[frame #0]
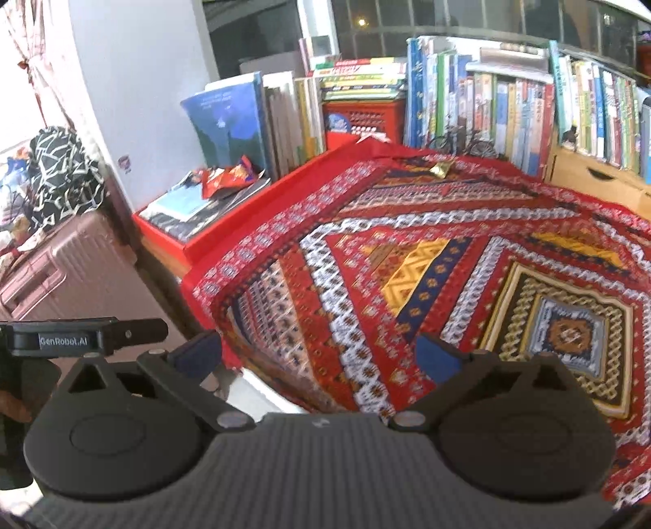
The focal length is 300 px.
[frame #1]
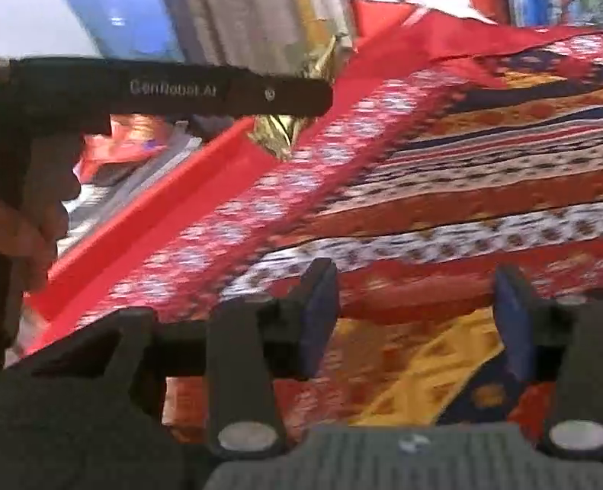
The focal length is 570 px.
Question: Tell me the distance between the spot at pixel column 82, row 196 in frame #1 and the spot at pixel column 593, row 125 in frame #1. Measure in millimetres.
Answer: ~479 millimeters

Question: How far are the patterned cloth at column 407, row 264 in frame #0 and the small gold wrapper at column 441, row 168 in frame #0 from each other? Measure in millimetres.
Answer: ~309 millimeters

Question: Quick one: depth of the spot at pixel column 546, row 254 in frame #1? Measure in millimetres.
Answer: ~333 millimeters

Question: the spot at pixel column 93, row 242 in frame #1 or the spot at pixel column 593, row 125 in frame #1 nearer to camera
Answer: The spot at pixel column 593, row 125 in frame #1

